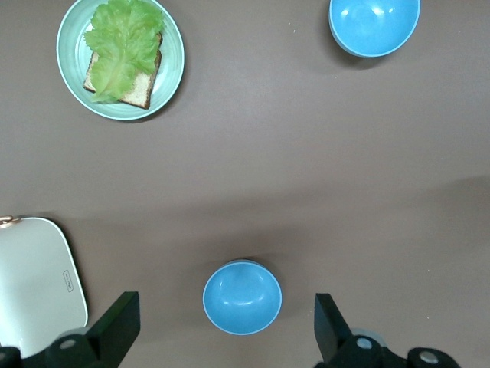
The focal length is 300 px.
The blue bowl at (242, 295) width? 12.9 centimeters
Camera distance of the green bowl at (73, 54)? 47.2 centimeters
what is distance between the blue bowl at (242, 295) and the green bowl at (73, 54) 49.7 centimeters
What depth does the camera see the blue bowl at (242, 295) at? 54.3 centimeters
